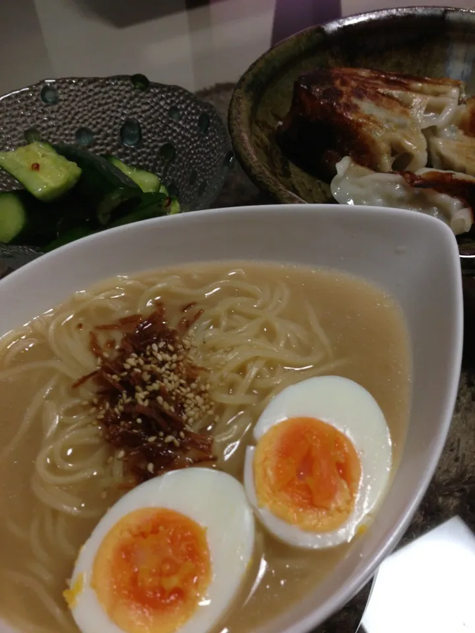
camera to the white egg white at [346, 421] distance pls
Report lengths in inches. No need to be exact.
~9in.

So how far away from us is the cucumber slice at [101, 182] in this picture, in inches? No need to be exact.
~12in.

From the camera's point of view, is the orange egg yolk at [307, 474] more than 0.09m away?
Yep.

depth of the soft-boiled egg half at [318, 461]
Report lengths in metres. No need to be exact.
~0.23m.

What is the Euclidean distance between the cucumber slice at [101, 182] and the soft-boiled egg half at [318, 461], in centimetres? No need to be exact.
~15cm.

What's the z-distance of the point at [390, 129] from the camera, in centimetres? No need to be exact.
~33cm.

